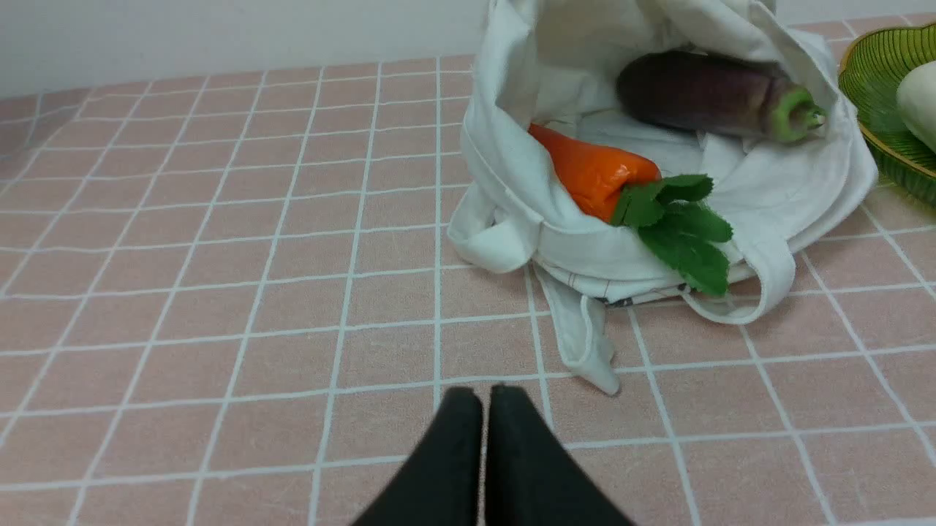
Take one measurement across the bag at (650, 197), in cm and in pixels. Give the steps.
True size ≈ 20.2 cm
Endpoints: (461, 197), (864, 197)
Apparent size = 864 − 461 = 403 px
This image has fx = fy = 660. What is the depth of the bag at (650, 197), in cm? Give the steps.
Distance from the camera = focal length × true size ÷ apparent size = 660 × 20.2 ÷ 403 = 33.1 cm
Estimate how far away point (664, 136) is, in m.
0.43
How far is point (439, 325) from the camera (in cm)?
32.2
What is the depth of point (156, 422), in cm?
29.0
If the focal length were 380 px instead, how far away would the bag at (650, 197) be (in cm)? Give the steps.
Distance from the camera = focal length × true size ÷ apparent size = 380 × 20.2 ÷ 403 = 19.0 cm
